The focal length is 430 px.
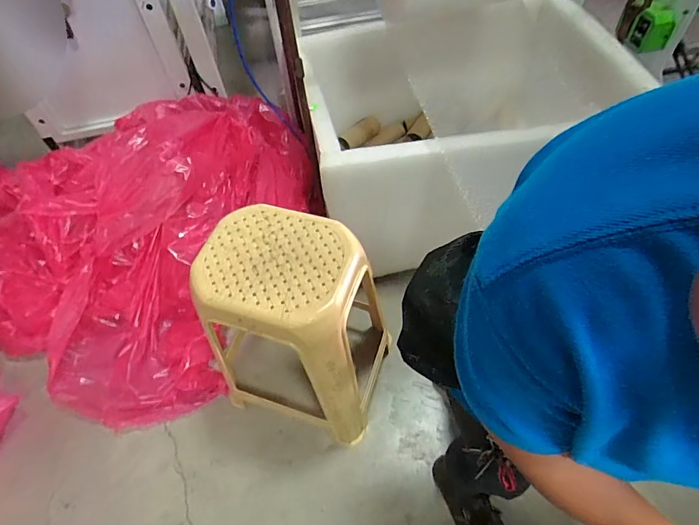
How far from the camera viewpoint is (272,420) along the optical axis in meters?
1.231

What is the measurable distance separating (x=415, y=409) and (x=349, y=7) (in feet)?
5.578

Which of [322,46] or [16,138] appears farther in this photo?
[16,138]

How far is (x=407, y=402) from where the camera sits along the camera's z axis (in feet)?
4.097

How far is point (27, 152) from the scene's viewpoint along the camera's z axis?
205.9 centimetres

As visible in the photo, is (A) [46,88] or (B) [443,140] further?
(A) [46,88]

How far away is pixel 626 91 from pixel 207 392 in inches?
72.18

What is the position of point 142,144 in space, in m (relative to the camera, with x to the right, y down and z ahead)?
(-0.671, -0.382, 1.390)

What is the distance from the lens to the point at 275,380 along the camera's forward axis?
50.64 inches

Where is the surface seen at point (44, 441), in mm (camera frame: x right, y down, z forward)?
(-874, 513, 1232)

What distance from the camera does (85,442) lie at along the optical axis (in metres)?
1.232

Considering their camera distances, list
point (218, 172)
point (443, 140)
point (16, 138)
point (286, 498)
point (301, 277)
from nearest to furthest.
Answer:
point (301, 277), point (443, 140), point (286, 498), point (218, 172), point (16, 138)

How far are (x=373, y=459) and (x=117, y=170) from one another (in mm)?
1129

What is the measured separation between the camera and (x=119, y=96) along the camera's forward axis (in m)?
1.676

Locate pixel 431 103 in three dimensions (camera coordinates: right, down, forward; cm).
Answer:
(28.7, -55.6, 150.0)

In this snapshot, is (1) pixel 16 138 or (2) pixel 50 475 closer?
(2) pixel 50 475

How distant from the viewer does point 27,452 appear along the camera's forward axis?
3.953 ft

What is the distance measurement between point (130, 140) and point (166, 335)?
63.3cm

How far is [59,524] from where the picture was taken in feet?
3.700

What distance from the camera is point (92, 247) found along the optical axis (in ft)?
4.336

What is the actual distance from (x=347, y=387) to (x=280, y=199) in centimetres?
78.6

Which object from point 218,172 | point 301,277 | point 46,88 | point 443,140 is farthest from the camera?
point 46,88

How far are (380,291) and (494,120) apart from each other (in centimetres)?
84.4
